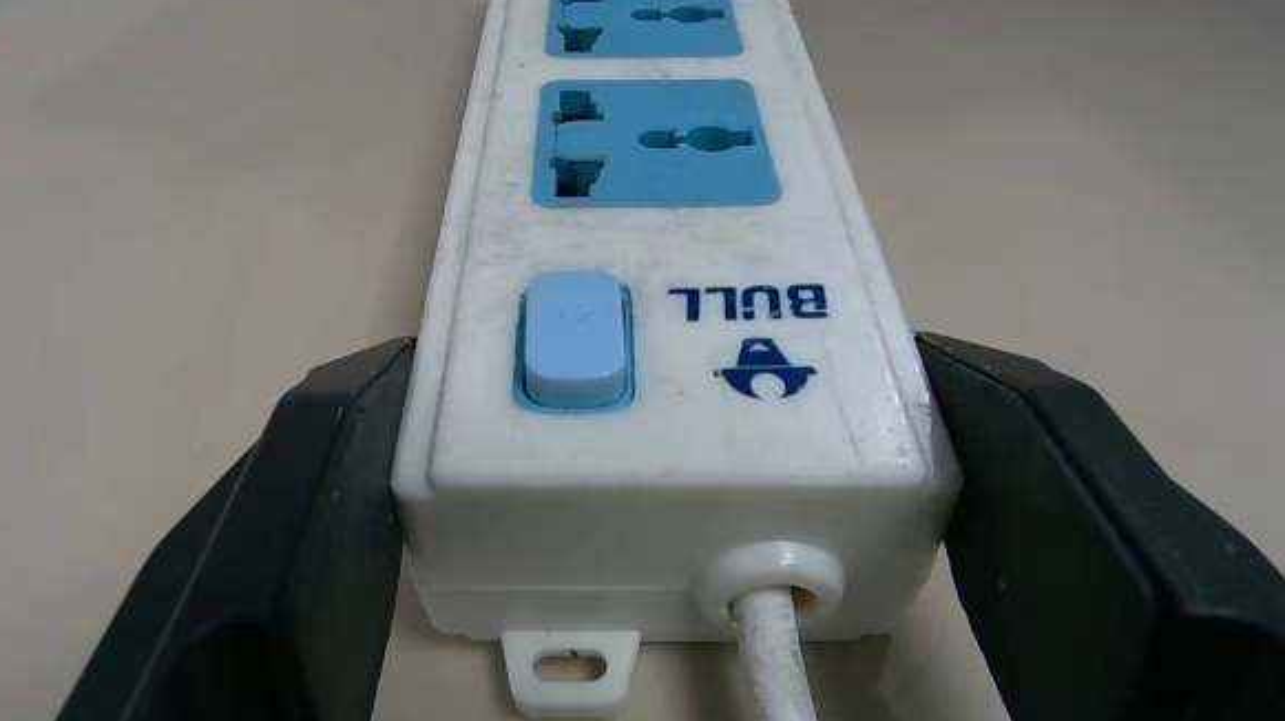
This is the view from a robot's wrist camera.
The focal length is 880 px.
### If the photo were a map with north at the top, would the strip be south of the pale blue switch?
No

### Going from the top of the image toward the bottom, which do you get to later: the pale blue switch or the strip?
The pale blue switch

